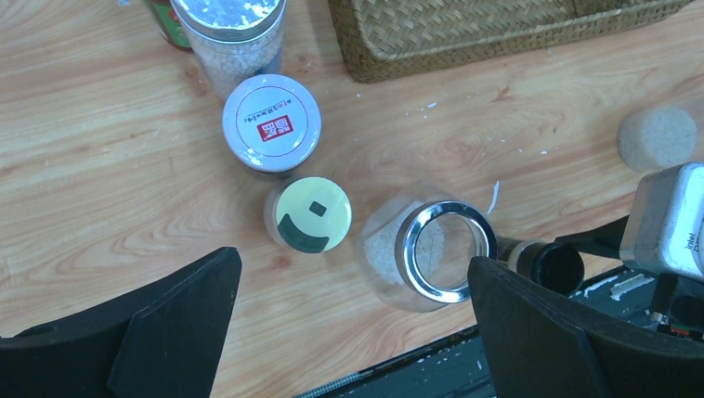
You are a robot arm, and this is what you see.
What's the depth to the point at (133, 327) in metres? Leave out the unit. 0.080
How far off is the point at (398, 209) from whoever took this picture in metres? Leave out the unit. 0.293
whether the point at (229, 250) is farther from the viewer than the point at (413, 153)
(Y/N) N
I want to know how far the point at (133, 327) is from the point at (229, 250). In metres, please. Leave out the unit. 0.061
